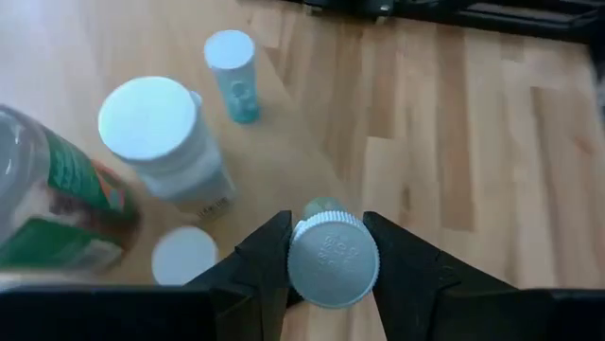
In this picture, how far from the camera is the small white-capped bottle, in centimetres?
8.4cm
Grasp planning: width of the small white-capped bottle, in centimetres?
2.6cm
